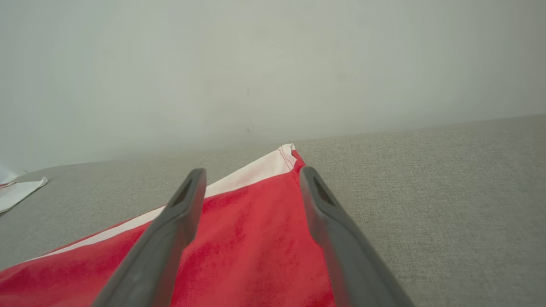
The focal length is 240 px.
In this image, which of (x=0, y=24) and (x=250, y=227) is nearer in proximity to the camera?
(x=250, y=227)

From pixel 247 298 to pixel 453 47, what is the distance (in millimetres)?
449

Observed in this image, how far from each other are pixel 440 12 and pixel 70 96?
0.745m

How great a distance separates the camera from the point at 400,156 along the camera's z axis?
0.797 feet

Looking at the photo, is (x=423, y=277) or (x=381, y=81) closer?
(x=423, y=277)

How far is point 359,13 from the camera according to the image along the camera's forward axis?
35.2 cm

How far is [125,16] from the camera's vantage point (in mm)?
385

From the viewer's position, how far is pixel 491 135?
0.263 m

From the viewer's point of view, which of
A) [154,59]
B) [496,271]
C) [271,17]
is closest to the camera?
[496,271]

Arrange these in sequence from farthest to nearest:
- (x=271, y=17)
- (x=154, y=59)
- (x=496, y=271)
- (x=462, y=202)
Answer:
(x=154, y=59) → (x=271, y=17) → (x=462, y=202) → (x=496, y=271)

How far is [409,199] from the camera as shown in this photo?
0.199 m

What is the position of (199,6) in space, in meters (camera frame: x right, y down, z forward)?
(-0.118, -0.238, 0.364)

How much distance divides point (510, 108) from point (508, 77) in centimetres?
6.8

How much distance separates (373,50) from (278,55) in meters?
0.156

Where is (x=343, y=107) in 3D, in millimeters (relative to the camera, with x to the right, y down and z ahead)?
(135, -88, 461)

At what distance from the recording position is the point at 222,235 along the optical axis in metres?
0.202

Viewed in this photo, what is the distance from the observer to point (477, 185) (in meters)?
0.204

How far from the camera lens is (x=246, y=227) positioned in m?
0.207

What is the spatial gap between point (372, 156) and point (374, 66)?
0.226 meters

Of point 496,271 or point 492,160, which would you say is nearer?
point 496,271

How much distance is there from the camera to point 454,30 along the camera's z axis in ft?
1.157

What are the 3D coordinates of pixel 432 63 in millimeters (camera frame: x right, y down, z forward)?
(259, -146, 388)

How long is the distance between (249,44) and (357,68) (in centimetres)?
18.9
